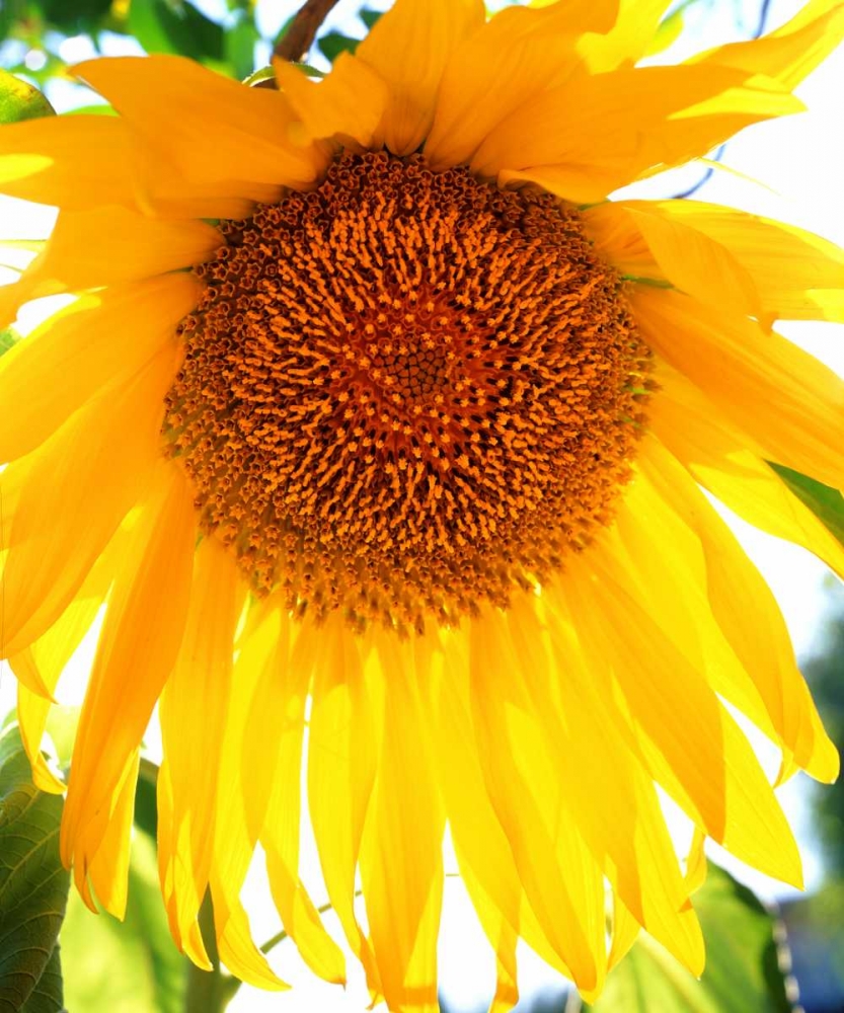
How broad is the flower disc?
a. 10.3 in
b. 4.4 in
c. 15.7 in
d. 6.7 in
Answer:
b
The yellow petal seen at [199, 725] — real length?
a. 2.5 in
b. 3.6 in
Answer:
b
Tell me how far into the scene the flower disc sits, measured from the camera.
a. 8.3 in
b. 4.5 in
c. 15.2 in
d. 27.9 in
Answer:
c
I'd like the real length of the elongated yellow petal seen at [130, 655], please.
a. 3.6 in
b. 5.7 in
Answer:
a
